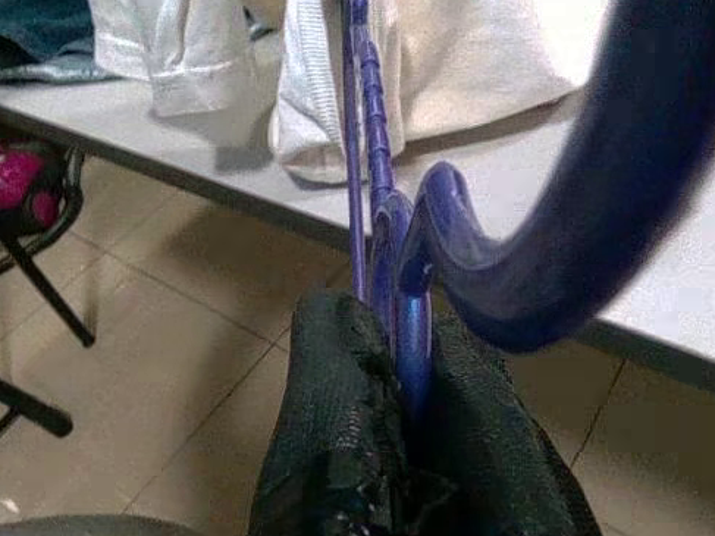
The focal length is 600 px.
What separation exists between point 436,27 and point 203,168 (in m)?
0.130

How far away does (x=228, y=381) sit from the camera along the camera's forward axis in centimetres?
102.5

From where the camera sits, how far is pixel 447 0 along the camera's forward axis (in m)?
0.229

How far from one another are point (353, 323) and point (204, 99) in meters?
0.215

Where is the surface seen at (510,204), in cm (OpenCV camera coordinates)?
(6.0, -2.5, 23.5)

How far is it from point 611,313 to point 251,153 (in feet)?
0.592

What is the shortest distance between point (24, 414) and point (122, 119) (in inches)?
34.61

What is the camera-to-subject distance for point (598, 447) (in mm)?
834

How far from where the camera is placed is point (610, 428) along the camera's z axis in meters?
0.848

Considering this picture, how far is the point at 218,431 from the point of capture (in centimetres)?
96.1

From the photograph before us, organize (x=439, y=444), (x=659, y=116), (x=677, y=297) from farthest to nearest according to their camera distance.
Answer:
(x=677, y=297)
(x=439, y=444)
(x=659, y=116)

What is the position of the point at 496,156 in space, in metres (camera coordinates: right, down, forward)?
(0.059, -0.047, 0.254)

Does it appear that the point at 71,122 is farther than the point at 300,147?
Yes

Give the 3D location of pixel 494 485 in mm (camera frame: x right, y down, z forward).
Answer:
(13, 21, 58)

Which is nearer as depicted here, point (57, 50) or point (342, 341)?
point (342, 341)

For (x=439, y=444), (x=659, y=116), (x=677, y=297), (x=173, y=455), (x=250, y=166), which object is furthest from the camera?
(x=173, y=455)

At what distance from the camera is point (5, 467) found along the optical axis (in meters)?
1.001

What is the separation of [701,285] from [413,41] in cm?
13.7

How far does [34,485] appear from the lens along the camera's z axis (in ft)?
3.172

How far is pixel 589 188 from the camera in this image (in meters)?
0.048

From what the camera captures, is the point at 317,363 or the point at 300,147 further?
the point at 300,147

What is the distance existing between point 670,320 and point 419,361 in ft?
0.487

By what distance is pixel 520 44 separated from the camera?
233mm
